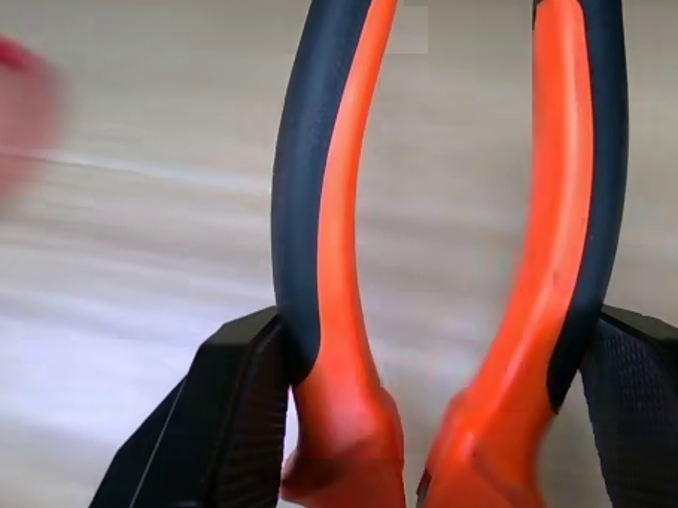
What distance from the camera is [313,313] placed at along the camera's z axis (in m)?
0.082

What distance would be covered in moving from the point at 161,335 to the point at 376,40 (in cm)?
13.3

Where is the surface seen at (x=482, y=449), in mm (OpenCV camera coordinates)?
(20, 27, 79)

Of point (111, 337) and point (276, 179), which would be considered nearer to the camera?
point (276, 179)

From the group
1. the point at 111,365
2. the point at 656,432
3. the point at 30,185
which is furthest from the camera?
the point at 30,185

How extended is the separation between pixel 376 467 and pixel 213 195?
0.451 feet

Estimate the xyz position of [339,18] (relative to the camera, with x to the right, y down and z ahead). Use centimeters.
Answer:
(0.0, -3.2, 8.1)

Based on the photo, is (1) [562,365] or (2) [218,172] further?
(2) [218,172]

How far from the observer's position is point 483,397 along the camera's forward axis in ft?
0.264

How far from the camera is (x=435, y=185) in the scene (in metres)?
0.185

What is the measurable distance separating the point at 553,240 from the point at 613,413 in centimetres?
2.6

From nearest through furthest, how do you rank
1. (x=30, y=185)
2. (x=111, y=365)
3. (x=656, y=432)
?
(x=656, y=432), (x=111, y=365), (x=30, y=185)

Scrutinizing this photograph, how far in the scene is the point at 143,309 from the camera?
0.626 feet

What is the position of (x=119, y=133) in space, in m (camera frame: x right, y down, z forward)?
(-0.080, -0.044, 0.221)

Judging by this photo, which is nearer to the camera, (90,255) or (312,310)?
(312,310)

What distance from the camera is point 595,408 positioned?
8.6 centimetres

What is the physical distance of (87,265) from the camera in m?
0.201

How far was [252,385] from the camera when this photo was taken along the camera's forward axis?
7.2 centimetres

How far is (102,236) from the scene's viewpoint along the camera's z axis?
0.672ft

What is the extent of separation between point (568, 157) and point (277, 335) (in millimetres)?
47

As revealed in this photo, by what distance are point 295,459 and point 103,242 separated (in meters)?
0.143

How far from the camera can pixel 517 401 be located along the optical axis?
79 millimetres

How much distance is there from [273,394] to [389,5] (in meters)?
0.056
